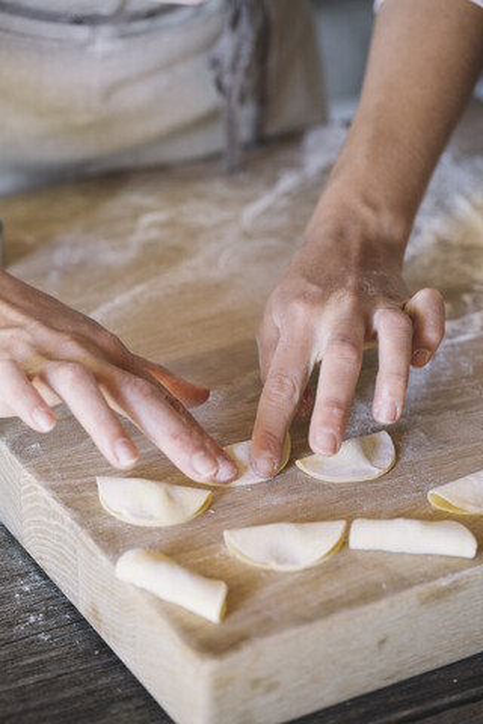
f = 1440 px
What's the depth to the half-moon ravioli at 286,543? A rough figure will do.
Answer:
0.76m
Where along the depth axis is the pasta dough at 412,537, counting from the camera? A rough figure will do.
Answer:
0.76m
If I drew a straight line from the half-moon ravioli at 286,543 to the pasta dough at 412,537, how long would it be? A rough figure will do.
Answer:
0.07m
Measure longest side of the half-moon ravioli at 286,543. A rough figure will do.
Answer:
0.06m
The pasta dough at 412,537 — real length? A rough figure will do.
Answer:
0.07m
